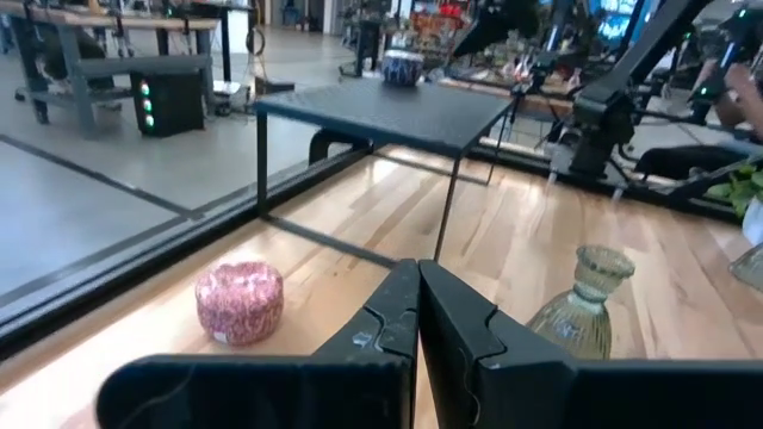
Question: How much do the fingers need to go left or right to get in line with the pink patterned round candle holder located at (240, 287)?
Answer: Probably 11.7 centimetres to the left.

